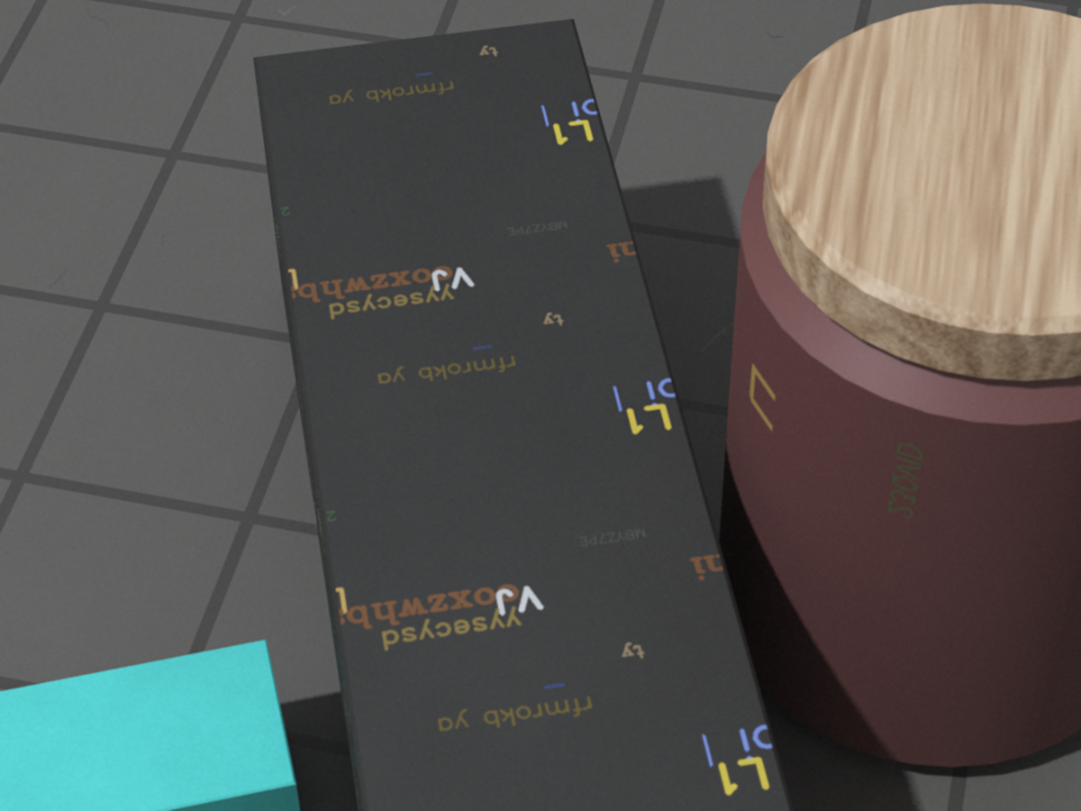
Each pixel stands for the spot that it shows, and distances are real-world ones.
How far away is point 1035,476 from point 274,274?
0.225 metres

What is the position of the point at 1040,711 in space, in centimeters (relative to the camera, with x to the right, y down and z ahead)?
(9.6, 5.9, 48.6)

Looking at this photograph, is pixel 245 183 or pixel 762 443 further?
pixel 245 183

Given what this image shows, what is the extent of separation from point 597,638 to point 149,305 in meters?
0.192

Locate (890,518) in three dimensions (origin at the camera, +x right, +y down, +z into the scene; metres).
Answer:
(0.061, 0.020, 0.444)

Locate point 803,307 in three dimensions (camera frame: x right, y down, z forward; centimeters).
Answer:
(4.5, -1.7, 43.1)

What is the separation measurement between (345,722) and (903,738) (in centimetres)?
11.0

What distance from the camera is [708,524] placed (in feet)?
1.487

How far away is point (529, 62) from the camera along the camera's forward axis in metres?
0.536

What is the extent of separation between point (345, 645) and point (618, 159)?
0.214 metres

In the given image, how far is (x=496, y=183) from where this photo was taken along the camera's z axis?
0.512 meters

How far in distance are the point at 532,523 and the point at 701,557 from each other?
0.101ft

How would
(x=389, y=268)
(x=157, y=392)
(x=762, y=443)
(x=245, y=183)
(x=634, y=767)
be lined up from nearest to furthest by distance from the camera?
(x=634, y=767) → (x=762, y=443) → (x=389, y=268) → (x=157, y=392) → (x=245, y=183)

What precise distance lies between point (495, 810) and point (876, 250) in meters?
0.111

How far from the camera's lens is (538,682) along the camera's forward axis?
431mm

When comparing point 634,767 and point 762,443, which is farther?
point 762,443

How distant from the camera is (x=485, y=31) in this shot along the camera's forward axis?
1.779ft

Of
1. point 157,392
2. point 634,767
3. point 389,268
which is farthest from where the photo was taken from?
point 157,392

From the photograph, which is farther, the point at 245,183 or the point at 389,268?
the point at 245,183

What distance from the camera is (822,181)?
42.8 centimetres

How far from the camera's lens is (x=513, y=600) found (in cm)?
44.3

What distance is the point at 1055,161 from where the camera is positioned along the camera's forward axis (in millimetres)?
430

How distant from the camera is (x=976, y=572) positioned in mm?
449
